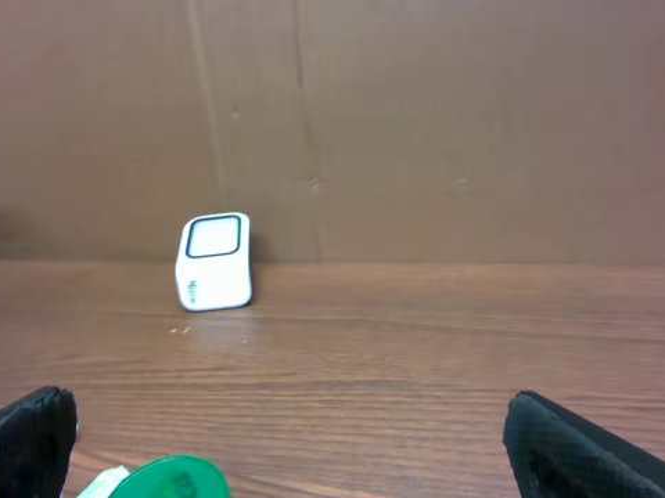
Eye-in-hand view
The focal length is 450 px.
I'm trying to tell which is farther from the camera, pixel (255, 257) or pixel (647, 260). Pixel (255, 257).
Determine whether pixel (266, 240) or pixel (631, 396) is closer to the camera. Pixel (631, 396).
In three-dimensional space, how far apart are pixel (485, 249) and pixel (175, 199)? 457 mm.
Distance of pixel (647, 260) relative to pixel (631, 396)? 267 mm.
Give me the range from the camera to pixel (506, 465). 318 mm.
